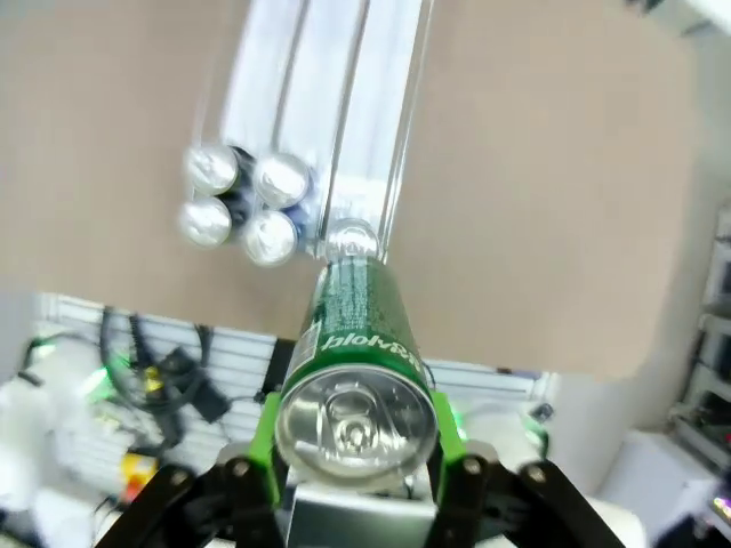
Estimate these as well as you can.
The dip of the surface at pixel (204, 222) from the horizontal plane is 1 degree.
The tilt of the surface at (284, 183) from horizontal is 4 degrees.
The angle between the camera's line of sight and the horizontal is 78 degrees.
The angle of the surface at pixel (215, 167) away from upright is 85 degrees.
